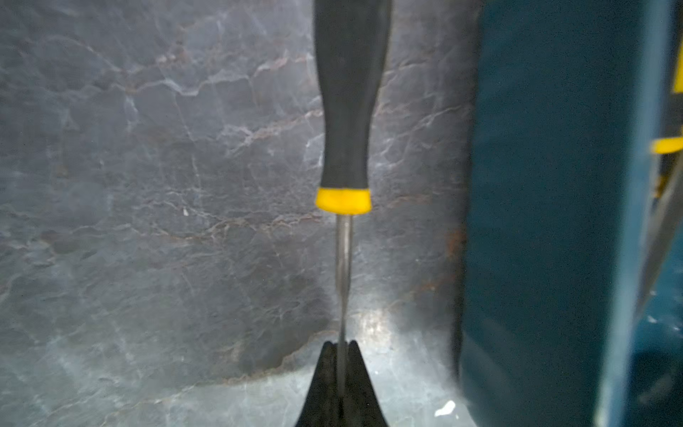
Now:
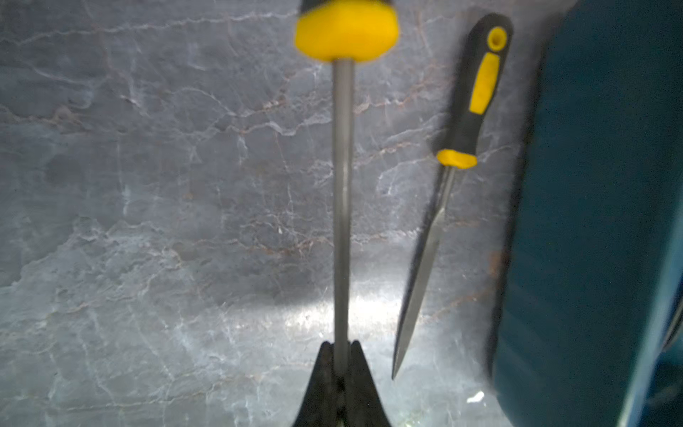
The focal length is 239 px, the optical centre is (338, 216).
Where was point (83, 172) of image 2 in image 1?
out of view
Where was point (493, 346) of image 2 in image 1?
[459, 345]
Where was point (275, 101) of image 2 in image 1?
[171, 55]
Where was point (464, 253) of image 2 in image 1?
[415, 234]
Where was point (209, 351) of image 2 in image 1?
[98, 371]
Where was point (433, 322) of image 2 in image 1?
[385, 319]
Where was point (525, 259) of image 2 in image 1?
[480, 232]
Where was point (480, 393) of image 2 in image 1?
[450, 403]
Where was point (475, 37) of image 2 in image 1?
out of view
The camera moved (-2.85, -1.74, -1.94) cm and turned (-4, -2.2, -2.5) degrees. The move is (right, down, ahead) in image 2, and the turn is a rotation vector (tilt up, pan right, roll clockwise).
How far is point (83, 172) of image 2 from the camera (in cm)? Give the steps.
In image 1: out of view, so can't triangulate
Depth by eye ≈ 10.2 cm
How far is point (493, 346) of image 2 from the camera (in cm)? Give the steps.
In image 1: (459, 345)
Lens distortion: small, but non-square pixels can throw off triangulation
Depth by eye ≈ 14.2 cm
